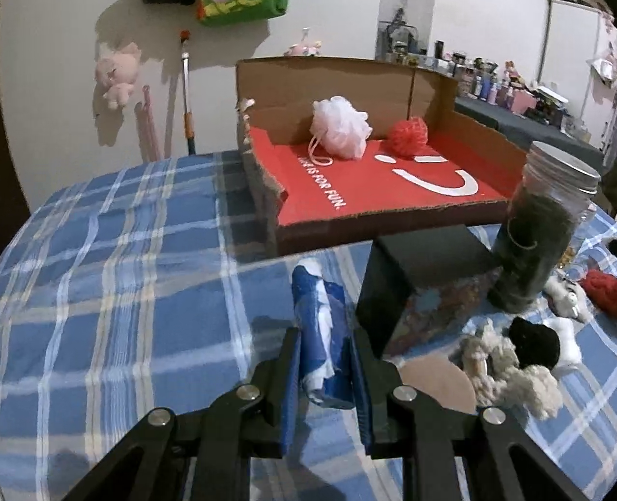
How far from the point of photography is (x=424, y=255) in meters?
0.142

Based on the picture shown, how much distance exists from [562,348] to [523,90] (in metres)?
1.812

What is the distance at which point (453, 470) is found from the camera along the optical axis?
4.5cm

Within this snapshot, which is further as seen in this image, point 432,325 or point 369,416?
point 432,325

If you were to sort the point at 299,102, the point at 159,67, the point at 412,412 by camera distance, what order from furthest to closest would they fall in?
the point at 159,67 > the point at 299,102 > the point at 412,412

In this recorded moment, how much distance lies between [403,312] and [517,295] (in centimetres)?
12.7

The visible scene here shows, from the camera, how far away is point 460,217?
25.1 centimetres

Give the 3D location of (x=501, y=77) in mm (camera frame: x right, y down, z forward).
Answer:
(1052, -991, 1186)

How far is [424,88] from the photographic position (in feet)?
1.399

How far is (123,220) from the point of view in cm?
27.1

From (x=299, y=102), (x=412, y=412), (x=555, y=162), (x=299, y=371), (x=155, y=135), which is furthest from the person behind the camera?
(x=155, y=135)

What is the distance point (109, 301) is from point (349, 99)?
41.3 centimetres

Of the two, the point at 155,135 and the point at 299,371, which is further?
the point at 155,135

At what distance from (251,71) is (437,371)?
403 millimetres

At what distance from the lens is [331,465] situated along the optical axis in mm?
117

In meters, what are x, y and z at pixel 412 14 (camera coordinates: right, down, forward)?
(1.388, -3.352, 2.988)

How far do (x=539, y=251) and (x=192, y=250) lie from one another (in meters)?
0.268

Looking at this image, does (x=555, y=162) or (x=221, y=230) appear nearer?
(x=555, y=162)

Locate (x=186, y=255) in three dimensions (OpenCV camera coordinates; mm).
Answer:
(-101, 4, 230)

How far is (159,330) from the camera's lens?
0.572 ft

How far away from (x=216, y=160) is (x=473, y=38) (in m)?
1.622

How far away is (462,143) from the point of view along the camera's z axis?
16.86 inches

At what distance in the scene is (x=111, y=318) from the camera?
178mm
